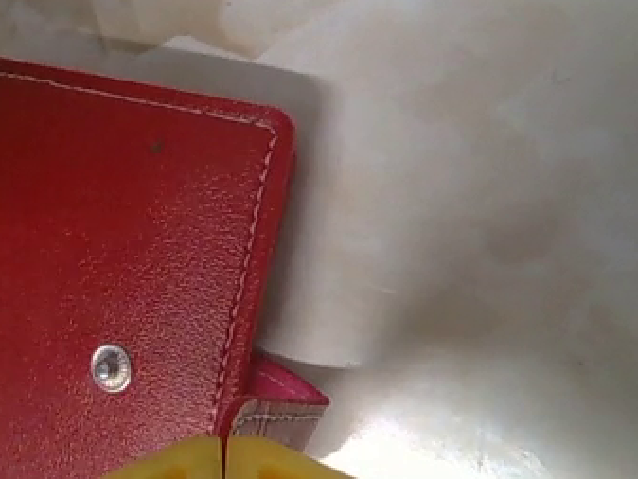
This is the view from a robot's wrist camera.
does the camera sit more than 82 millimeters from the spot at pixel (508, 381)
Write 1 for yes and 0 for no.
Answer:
1
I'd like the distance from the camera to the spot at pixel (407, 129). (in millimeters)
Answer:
123 millimeters
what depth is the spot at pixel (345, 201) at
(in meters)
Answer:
0.129 meters
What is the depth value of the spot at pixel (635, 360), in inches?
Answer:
4.5 inches
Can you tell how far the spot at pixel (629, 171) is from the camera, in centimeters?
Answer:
11.1 centimeters
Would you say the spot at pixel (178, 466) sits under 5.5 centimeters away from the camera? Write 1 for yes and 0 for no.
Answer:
0
